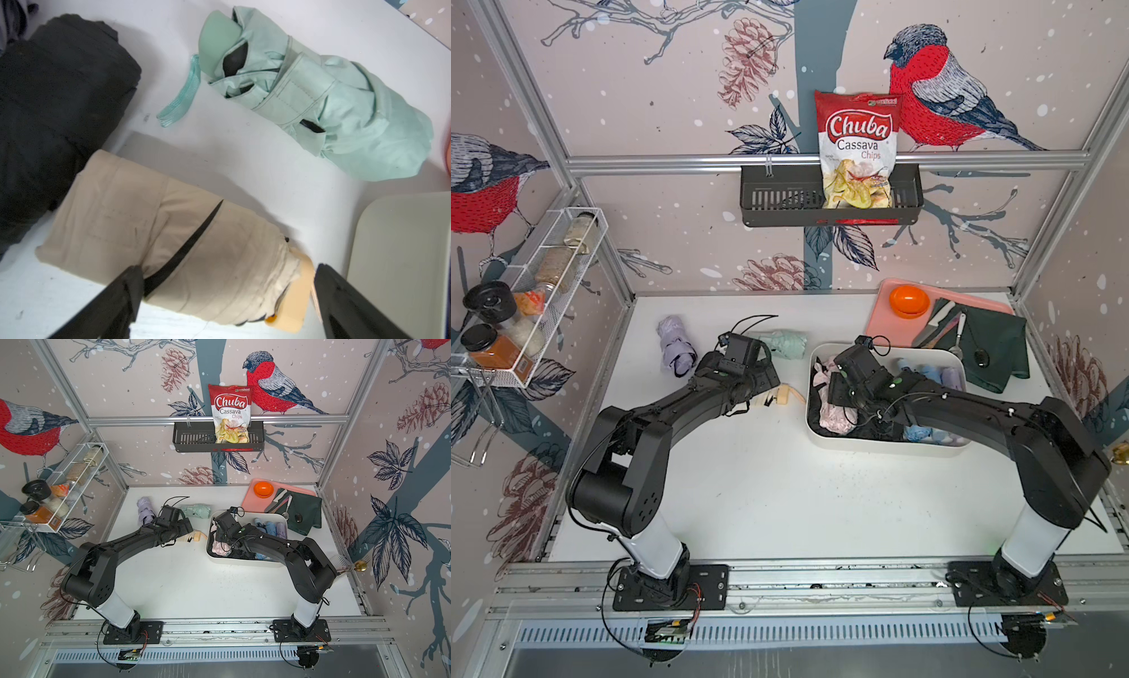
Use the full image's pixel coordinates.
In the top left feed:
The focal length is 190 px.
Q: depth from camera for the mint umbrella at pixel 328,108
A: around 12.8 centimeters
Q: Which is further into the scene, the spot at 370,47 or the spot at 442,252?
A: the spot at 370,47
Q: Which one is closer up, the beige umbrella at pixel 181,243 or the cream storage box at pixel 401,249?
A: the beige umbrella
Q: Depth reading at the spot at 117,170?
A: around 10.9 centimeters
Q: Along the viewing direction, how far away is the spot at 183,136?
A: around 15.9 centimeters
